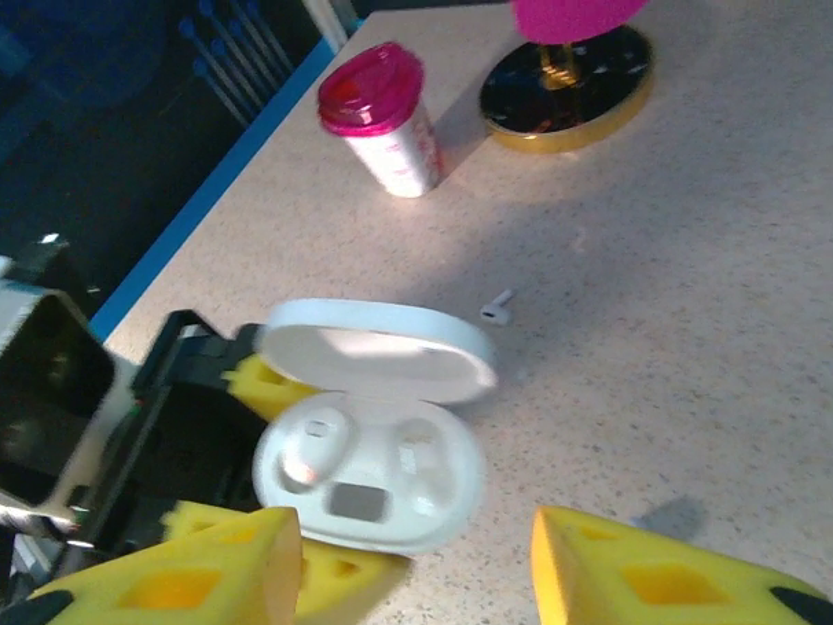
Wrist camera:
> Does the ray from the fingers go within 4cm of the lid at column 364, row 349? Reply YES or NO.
YES
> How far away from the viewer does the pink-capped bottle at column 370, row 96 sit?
Approximately 43cm.
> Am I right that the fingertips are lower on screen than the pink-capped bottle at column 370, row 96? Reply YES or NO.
YES.
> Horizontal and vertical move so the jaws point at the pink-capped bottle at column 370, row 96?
You'd go 3cm left and 5cm up.
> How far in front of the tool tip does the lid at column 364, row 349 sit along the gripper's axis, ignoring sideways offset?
5cm forward.
